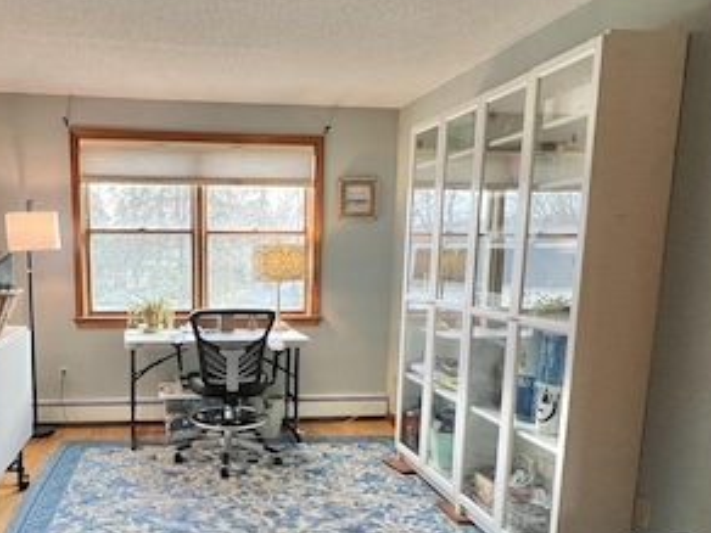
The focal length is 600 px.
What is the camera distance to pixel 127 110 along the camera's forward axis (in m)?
3.97

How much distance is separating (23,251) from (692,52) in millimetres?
3614

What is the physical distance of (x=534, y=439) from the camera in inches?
96.9

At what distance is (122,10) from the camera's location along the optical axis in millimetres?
2531

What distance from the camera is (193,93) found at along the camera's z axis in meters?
3.93

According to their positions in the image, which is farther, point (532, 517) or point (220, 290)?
point (220, 290)

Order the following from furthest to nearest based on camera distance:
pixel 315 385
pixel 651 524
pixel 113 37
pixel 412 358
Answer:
pixel 315 385
pixel 412 358
pixel 113 37
pixel 651 524

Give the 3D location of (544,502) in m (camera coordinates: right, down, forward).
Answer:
(0.74, 0.98, 2.52)

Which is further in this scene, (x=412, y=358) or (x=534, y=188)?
(x=412, y=358)

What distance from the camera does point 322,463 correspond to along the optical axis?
345cm

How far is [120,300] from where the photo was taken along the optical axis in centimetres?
406

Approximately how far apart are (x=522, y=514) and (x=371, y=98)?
283 cm

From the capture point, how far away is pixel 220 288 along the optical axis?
167 inches

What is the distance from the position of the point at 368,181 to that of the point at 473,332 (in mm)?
1917

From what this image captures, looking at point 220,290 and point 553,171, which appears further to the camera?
point 220,290

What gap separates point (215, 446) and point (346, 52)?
2371 millimetres

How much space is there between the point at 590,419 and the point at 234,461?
6.58ft

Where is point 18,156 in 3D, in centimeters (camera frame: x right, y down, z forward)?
(-226, -72, 377)

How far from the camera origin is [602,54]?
2178 millimetres

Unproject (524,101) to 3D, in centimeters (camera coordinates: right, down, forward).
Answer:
(61, -62, 265)

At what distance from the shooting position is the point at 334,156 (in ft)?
14.6

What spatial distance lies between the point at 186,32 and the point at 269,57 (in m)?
0.53

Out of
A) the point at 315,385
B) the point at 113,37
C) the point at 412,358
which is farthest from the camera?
the point at 315,385
